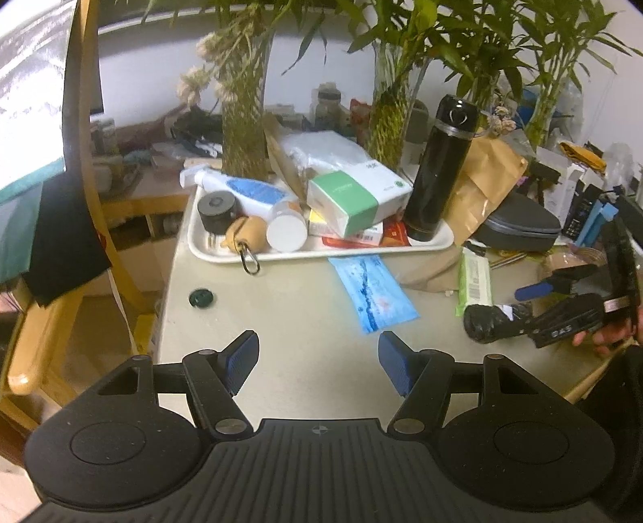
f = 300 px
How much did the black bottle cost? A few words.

Can't tell from a photo

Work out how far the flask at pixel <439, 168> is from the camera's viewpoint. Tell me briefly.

It's roughly 40.3 cm from the lens.

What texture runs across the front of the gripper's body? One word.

Ridged

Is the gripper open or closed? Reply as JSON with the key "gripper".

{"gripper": "open"}

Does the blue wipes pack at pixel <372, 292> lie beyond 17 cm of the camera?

Yes.

